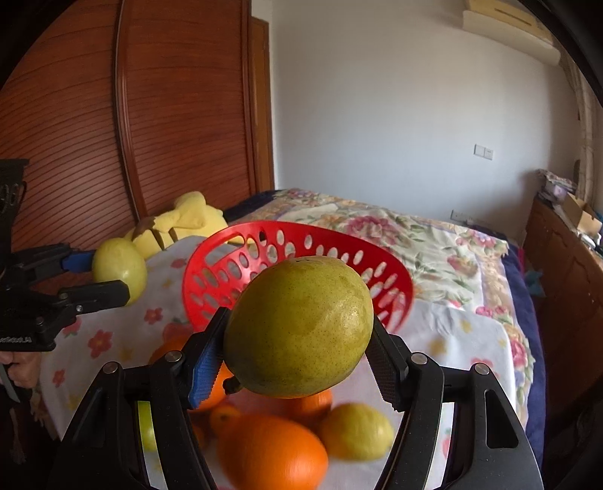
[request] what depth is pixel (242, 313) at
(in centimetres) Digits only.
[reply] 8.8
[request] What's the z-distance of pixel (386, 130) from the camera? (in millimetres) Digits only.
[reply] 1610
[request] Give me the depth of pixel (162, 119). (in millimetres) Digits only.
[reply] 699
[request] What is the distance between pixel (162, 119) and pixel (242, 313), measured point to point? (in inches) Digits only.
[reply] 37.7
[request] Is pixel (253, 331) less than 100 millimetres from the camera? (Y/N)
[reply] Y
